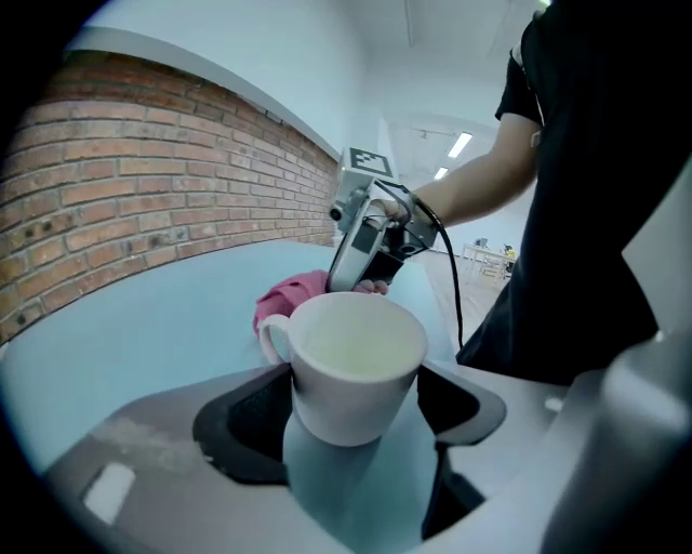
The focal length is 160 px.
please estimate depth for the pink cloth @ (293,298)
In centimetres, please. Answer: About 14.1cm.
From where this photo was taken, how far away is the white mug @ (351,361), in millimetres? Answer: That's 83mm.
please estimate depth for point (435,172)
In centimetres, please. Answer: The depth is 413.1cm.
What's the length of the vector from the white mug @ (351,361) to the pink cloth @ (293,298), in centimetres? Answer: About 8.3cm.
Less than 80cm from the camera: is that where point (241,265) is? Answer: Yes
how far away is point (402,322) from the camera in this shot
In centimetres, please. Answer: Close to 10.3cm.
